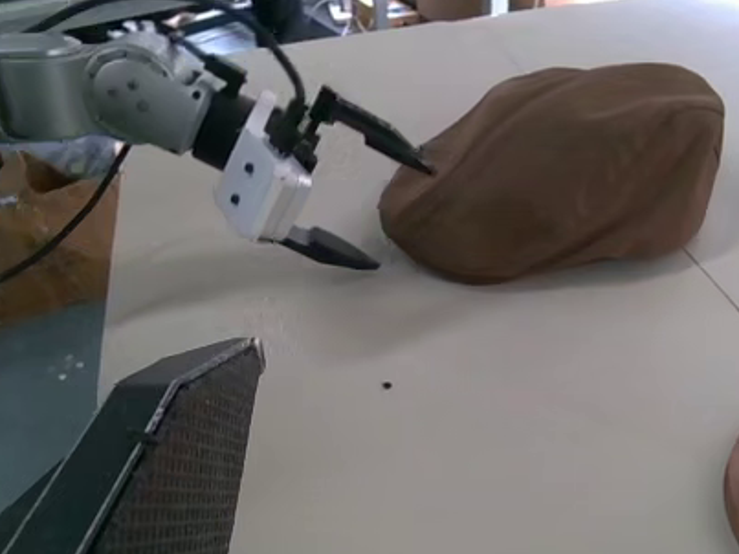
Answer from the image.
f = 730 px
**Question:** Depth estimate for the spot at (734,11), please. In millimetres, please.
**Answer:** ~802 millimetres

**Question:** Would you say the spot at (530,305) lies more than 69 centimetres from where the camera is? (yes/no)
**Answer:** no

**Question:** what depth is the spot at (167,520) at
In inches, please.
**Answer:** ~2.8 inches

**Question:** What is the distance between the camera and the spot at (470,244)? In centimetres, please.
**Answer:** ~46.0 centimetres

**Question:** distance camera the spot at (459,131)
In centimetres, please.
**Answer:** ~51.8 centimetres

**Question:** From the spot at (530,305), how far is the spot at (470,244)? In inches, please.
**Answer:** ~2.1 inches

